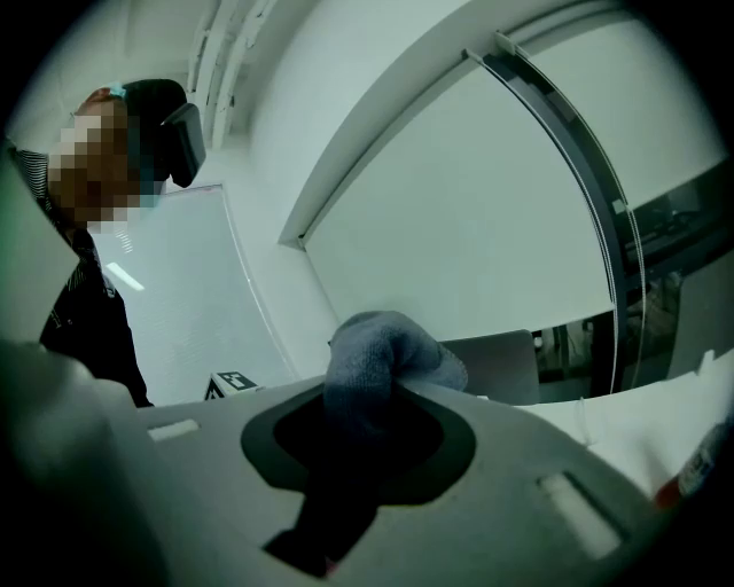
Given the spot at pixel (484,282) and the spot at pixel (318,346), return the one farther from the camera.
spot at pixel (318,346)
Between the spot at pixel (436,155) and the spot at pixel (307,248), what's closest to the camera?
spot at pixel (436,155)
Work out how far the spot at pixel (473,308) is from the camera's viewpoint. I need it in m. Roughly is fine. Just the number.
0.52
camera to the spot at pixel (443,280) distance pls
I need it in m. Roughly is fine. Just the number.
0.56
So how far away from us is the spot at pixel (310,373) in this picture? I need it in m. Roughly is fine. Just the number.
0.95
